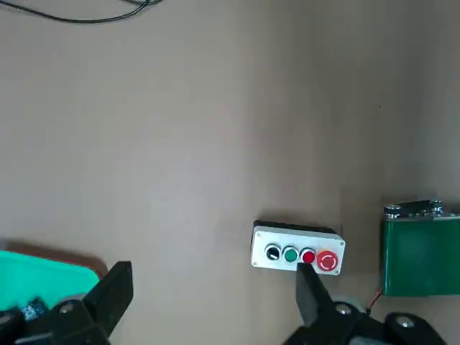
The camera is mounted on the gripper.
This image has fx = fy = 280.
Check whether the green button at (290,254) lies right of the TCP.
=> yes
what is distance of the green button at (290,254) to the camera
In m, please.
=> Its depth is about 0.514 meters.
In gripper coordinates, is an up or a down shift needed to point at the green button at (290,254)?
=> It's down.
